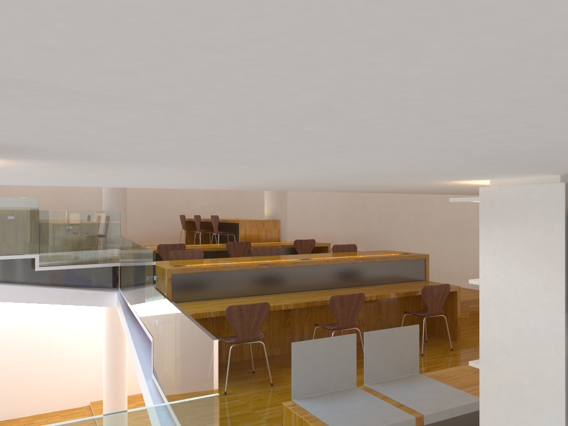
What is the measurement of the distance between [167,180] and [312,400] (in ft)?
5.37

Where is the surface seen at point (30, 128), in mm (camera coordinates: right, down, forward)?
(-378, -125, 733)

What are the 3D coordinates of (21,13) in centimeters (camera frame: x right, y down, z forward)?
(-16, -13, 31)

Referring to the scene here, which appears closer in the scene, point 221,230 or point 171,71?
point 171,71

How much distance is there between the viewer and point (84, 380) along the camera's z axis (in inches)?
412

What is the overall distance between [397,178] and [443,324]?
424cm

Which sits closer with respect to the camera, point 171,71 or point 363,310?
point 171,71

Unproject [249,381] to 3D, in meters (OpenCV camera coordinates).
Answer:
(-0.29, 1.42, 4.14)

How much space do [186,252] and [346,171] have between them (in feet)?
13.7

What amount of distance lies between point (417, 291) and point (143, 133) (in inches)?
187

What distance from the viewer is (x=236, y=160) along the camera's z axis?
46.1 inches

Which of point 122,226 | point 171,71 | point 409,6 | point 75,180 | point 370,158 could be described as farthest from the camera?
point 122,226

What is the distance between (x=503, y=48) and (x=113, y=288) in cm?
767

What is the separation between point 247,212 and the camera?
1223 cm

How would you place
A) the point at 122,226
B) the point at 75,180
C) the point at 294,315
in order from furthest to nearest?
the point at 122,226, the point at 294,315, the point at 75,180

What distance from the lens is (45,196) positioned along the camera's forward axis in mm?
10102

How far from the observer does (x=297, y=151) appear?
1.01 m

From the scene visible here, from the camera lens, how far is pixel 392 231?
8631 mm

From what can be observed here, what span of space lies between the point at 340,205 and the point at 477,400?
730 centimetres

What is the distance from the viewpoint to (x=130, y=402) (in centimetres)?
1047

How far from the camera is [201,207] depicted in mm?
11681

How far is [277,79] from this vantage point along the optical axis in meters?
0.46
